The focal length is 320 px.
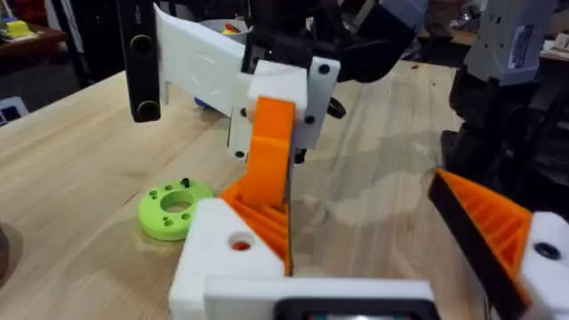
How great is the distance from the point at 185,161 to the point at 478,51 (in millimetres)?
412

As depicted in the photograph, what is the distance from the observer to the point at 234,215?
0.160 m

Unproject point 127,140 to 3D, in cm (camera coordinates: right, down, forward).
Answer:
(-24.8, -3.7, 52.1)

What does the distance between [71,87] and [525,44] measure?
3126 mm

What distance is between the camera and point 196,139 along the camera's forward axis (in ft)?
1.742

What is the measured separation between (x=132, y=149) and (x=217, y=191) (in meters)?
0.173

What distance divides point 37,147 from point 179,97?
0.256m

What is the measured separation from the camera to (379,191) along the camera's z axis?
1.447ft

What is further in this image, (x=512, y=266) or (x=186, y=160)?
(x=186, y=160)

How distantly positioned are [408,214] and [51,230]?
0.422 m

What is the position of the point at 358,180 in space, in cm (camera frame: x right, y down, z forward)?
(10.9, 2.5, 45.8)

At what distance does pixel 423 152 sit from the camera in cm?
52.4

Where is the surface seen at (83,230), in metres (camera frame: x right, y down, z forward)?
(-0.226, 0.076, 0.367)

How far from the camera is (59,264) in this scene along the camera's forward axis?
1.084 ft

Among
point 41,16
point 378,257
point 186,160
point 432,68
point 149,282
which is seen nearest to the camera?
point 149,282

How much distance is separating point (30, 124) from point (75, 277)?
1.216 feet

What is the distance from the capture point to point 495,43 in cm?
36.8

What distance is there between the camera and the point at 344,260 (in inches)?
13.63

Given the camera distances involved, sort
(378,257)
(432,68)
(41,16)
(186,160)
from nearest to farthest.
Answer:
(378,257)
(186,160)
(432,68)
(41,16)

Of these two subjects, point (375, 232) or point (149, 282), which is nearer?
point (149, 282)

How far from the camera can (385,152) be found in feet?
1.705

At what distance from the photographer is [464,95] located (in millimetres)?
417

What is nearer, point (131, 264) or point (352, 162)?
point (131, 264)
